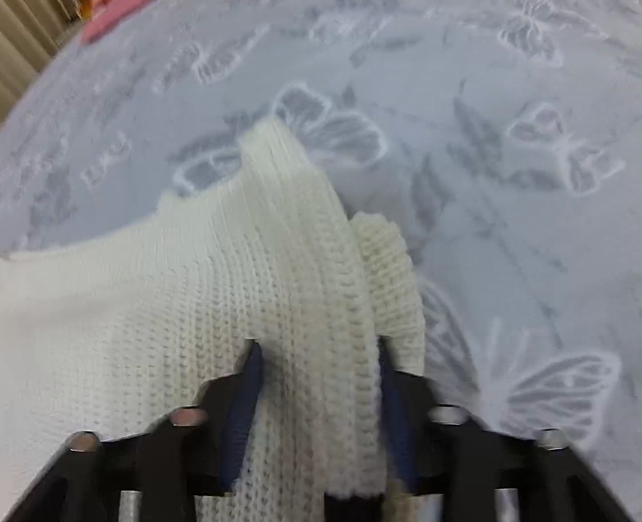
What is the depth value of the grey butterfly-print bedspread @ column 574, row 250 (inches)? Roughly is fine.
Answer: 5
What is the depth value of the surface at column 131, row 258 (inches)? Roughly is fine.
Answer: 8
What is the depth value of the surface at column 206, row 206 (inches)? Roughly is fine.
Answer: 8
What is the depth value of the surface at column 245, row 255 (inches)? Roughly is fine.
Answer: 6
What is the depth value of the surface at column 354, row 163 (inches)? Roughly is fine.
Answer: 7
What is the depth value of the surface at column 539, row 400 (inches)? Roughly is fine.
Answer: 4
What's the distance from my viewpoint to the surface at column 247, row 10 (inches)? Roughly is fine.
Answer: 14
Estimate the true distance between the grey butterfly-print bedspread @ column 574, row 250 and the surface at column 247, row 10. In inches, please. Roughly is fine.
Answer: 17
